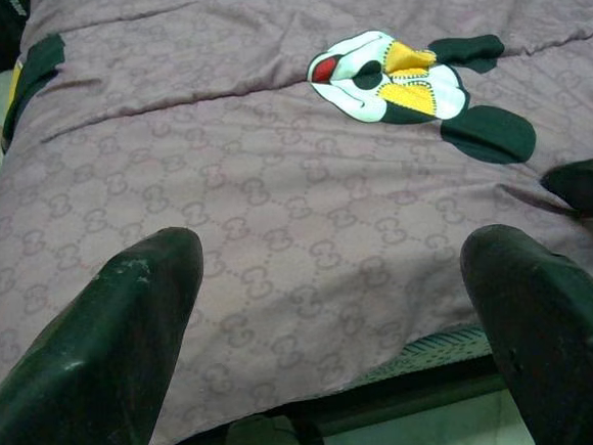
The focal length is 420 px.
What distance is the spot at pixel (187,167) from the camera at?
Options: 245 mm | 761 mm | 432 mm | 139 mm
245 mm
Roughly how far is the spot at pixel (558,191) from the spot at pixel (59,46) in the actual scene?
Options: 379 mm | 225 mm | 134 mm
379 mm
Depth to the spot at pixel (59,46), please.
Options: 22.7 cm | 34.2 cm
34.2 cm
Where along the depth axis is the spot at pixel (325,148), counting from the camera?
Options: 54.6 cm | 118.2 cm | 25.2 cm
25.2 cm
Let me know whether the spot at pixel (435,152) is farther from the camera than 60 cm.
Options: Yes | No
No
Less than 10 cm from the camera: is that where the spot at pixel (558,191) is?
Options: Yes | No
No
